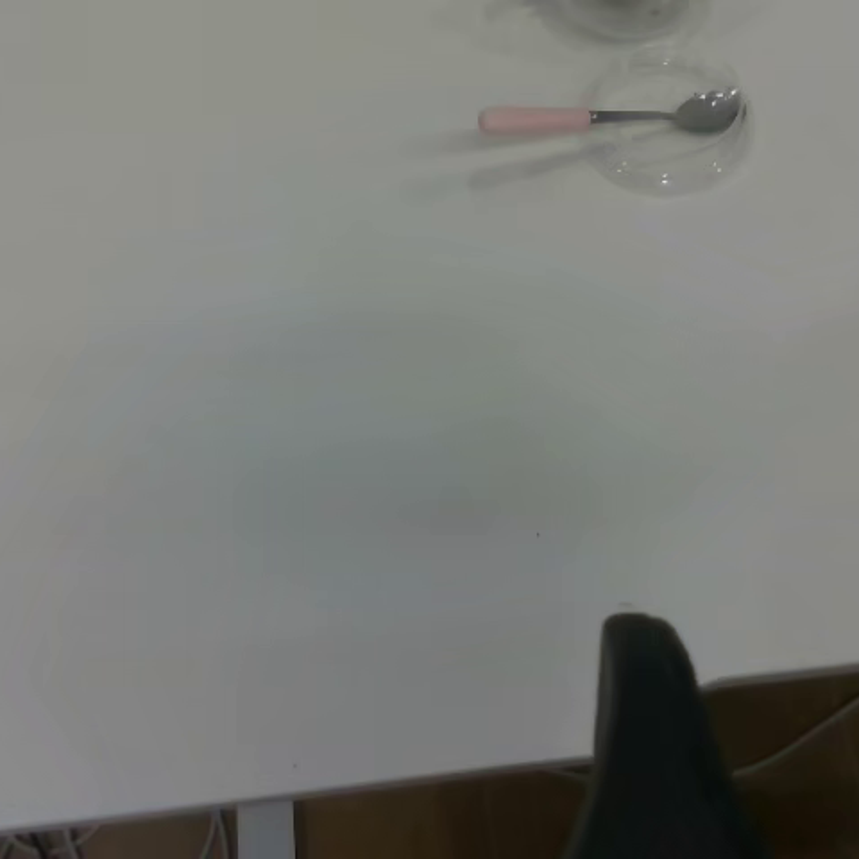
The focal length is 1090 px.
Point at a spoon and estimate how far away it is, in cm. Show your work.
Position in the image: (711, 111)
Endpoints: (482, 130), (739, 109)
Size in the image = sqrt((739 - 482)^2 + (130 - 109)^2) = 258 px
Real size ≈ 13.4 cm
Depth = focal length * real size / size in the image = 1090 * 13.4 / 258 = 56.6 cm
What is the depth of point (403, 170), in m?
0.57
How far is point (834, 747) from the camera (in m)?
1.19
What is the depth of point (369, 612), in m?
0.48
